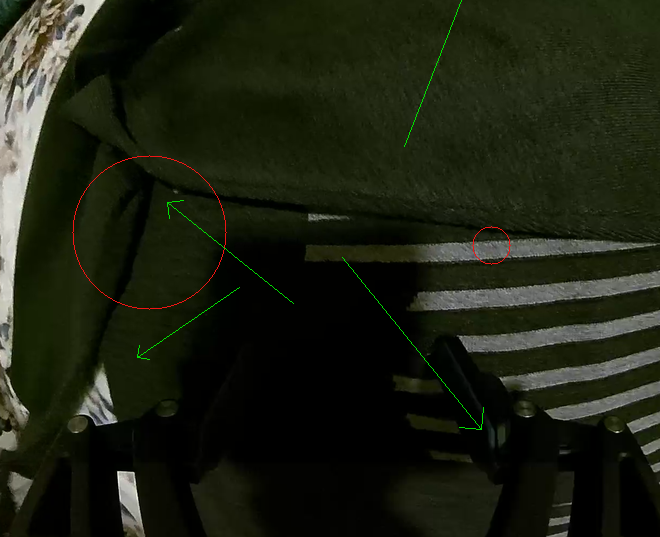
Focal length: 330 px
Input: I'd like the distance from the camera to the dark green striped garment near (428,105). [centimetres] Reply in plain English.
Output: It's roughly 9.4 centimeters from the lens.
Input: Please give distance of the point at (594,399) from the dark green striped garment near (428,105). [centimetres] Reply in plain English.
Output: Just about 12.3 centimeters.
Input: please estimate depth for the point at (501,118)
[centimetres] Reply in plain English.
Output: 8.9 centimeters, roughly.
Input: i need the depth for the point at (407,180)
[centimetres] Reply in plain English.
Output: Estimated at 9.8 centimeters.
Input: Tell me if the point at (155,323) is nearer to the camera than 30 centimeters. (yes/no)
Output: Yes.
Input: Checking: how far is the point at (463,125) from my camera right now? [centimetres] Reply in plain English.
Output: I'd estimate 9.2 centimeters.
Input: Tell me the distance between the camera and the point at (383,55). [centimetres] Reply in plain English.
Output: 9.7 centimeters.
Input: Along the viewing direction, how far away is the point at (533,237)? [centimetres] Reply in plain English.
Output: Estimated at 9.3 centimeters.
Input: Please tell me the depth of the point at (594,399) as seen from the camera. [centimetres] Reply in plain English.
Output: Its depth is about 8.7 centimeters.
